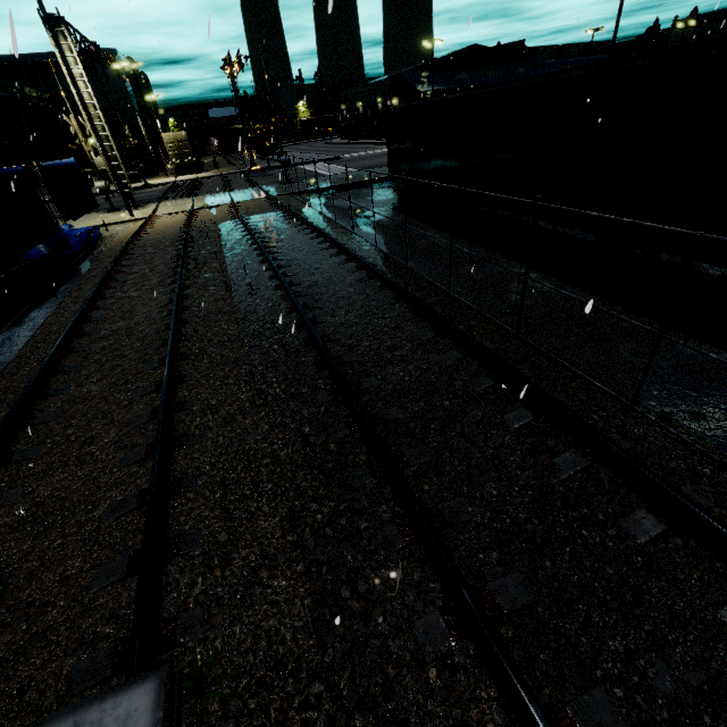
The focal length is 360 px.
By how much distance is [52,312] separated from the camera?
9.23 m

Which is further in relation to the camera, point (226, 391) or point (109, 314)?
point (109, 314)

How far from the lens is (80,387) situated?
5949 mm

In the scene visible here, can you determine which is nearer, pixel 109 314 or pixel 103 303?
pixel 109 314

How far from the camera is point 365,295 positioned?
25.8ft

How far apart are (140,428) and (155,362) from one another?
5.72ft

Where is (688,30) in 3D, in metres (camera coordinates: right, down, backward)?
(54.50, -55.83, -60.88)

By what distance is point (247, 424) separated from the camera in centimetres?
491

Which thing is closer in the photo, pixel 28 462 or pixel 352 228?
pixel 28 462

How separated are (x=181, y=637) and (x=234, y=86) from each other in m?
44.9

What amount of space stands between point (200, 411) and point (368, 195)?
18.8 metres

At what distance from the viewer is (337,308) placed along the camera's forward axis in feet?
24.6

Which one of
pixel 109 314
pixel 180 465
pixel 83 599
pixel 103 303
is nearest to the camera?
pixel 83 599

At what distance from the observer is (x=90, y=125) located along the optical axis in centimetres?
1964

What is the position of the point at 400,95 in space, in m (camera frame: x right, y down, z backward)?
(5.24, -37.99, -51.62)

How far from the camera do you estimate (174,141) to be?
3988 centimetres

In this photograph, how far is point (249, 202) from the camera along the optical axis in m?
20.3

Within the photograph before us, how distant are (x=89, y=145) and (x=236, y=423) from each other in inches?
975

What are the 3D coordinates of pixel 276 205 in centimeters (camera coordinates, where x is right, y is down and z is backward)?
(-436, -796, -1825)

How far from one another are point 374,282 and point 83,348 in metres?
6.09

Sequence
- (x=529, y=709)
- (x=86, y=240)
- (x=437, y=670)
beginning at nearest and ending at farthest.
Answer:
(x=529, y=709)
(x=437, y=670)
(x=86, y=240)

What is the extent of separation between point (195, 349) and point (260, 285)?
3.04 m

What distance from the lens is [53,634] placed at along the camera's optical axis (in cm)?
292
